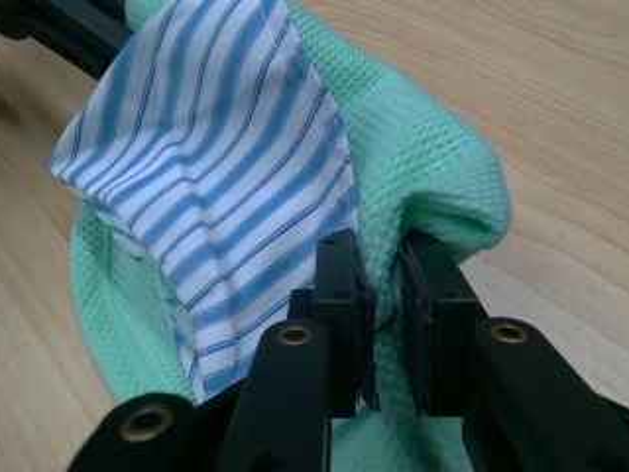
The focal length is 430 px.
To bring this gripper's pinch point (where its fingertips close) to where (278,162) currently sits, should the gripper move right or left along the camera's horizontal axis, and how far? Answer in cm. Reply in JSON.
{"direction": "left", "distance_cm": 2.5}

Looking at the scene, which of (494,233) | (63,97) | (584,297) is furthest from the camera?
(63,97)

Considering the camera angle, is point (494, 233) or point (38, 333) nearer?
point (494, 233)

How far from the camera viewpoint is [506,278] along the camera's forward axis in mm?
145

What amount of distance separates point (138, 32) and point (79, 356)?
0.357 ft

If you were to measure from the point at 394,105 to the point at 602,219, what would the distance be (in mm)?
103

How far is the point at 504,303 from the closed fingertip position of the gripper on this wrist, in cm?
5.9

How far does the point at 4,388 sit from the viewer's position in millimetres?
150

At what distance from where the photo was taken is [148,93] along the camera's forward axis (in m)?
0.123

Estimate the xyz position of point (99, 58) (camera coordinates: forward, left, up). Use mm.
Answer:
(129, 63, 52)

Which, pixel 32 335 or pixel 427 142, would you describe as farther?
pixel 32 335

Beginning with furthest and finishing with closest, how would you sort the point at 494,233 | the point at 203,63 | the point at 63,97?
the point at 63,97
the point at 203,63
the point at 494,233

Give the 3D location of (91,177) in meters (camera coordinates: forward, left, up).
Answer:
(0.127, 0.064, 0.017)

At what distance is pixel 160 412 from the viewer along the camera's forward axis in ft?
0.189

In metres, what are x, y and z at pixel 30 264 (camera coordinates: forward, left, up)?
(0.174, 0.111, -0.011)

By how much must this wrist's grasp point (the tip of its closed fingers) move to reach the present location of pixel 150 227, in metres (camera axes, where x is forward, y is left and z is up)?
(0.004, 0.059, 0.009)

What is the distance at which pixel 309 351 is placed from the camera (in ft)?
0.211

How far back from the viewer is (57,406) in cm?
14.5

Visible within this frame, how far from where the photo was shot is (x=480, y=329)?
6.8 centimetres

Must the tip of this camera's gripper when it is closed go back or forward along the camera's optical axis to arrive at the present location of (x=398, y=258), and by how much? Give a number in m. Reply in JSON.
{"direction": "back", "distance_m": 0.019}

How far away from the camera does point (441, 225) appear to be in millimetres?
94

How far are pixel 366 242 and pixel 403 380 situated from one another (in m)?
0.030

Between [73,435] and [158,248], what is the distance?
0.245ft

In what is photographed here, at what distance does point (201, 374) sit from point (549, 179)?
0.473 feet

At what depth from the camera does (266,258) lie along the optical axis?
10.6cm

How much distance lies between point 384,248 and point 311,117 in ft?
0.121

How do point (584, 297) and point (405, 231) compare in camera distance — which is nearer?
point (405, 231)
